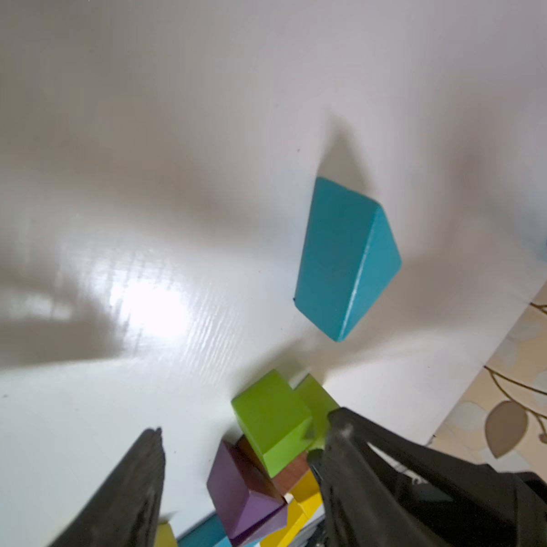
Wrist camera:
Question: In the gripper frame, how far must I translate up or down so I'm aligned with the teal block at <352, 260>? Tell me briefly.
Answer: Should be 4.0 cm up.

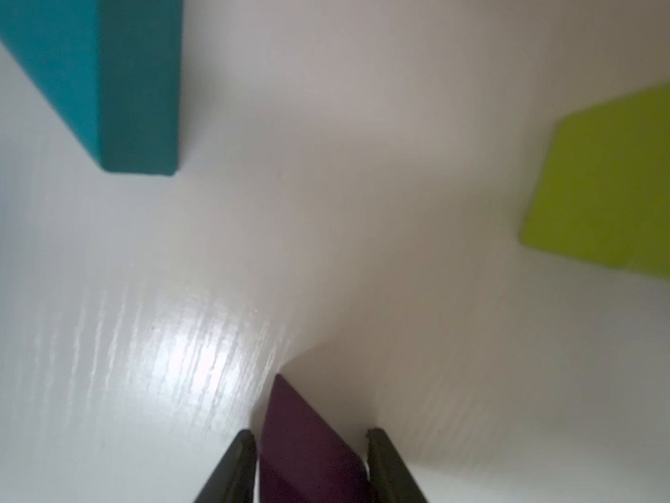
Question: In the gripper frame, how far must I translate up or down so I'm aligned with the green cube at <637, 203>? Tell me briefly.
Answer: Should be 7.2 cm up.

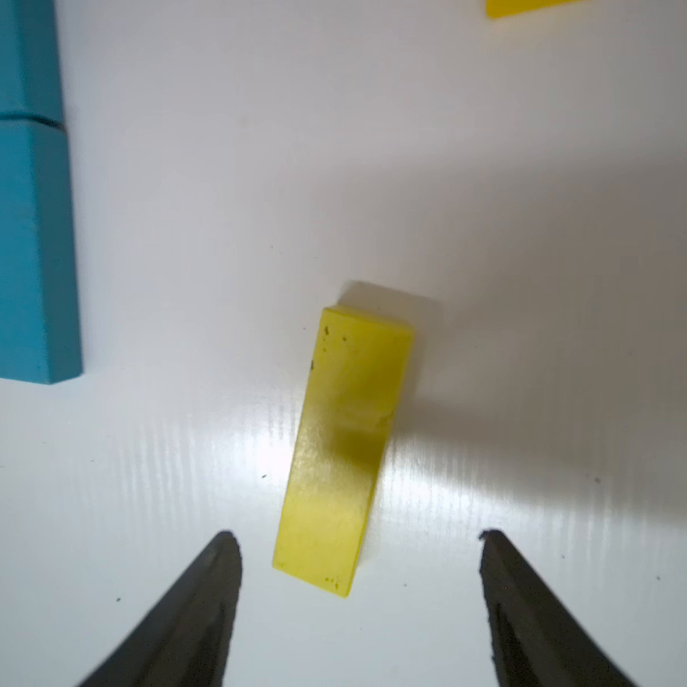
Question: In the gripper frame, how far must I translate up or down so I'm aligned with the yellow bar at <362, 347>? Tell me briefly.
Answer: Should be 3.3 cm up.

